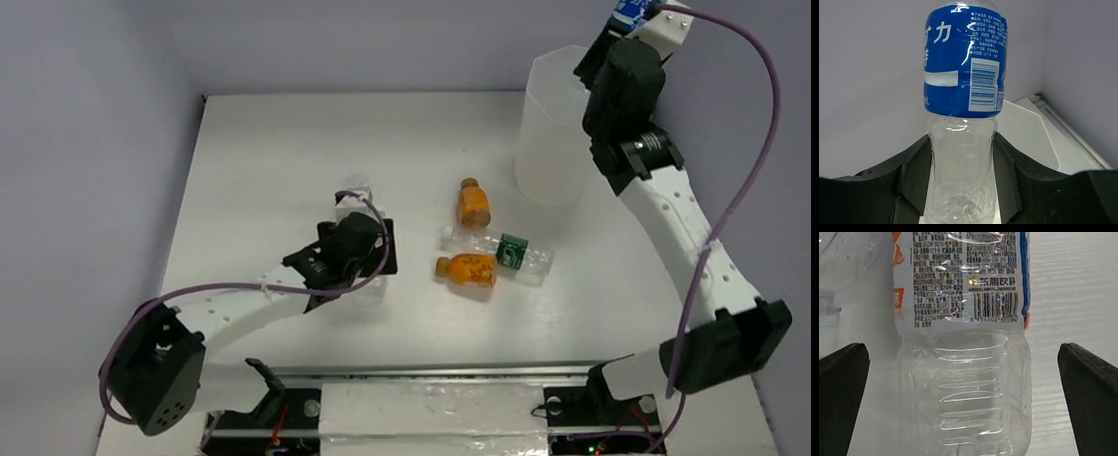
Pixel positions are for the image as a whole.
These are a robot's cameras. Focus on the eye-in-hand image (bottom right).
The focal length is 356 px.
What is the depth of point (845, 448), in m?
0.127
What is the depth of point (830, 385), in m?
0.113
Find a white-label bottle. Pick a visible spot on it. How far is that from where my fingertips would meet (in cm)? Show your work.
Where the fingertips would meet: pixel (961, 350), depth ≈ 14.9 cm
White-label bottle: pixel (959, 270), depth ≈ 14.6 cm
Forward = object depth − fingertip depth = 14.6 − 14.9 = -0.3 cm
Right of the fingertips ≈ -0.1 cm
Down from the fingertips ≈ -3.3 cm
Straight-line distance = √(forward² + right² + down²) = √((-0.3)² + (-0.1)² + (-3.3)²) = 3.3 cm
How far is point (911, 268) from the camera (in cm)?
14.8
